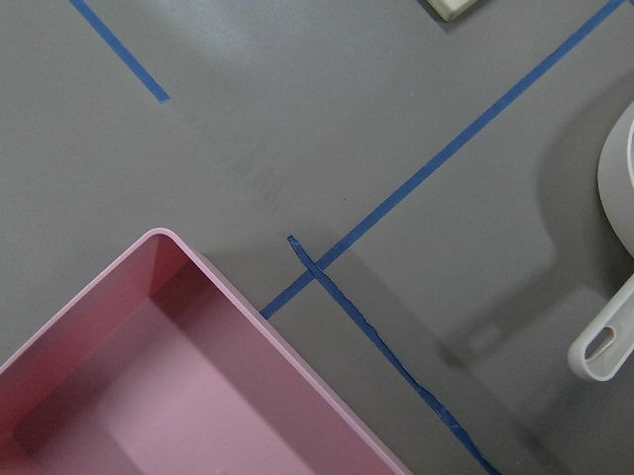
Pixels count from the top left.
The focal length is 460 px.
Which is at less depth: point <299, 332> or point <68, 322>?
point <68, 322>

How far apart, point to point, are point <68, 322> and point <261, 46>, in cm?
roughly 28.7 centimetres

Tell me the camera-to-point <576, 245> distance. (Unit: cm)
roughly 41.2 centimetres

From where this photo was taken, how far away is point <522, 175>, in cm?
roughly 41.8 centimetres

